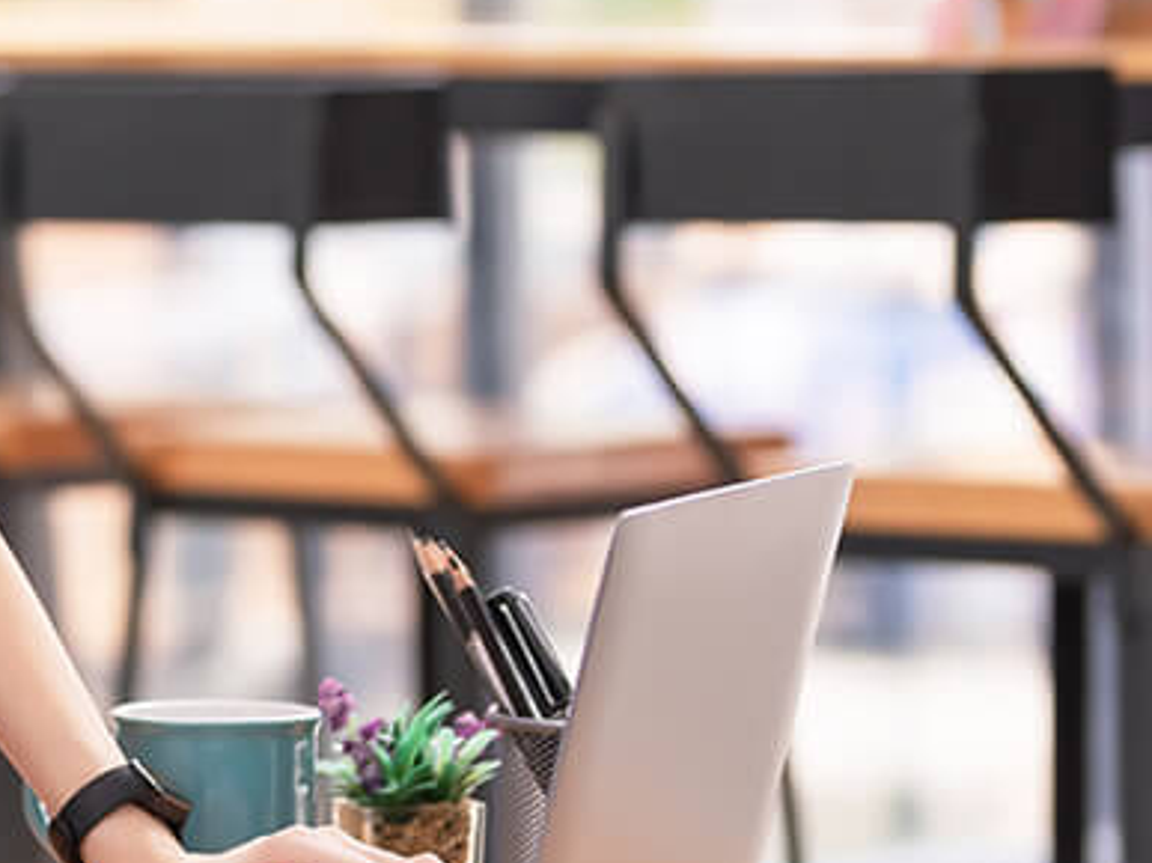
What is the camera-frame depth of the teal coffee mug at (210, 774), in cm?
322.6
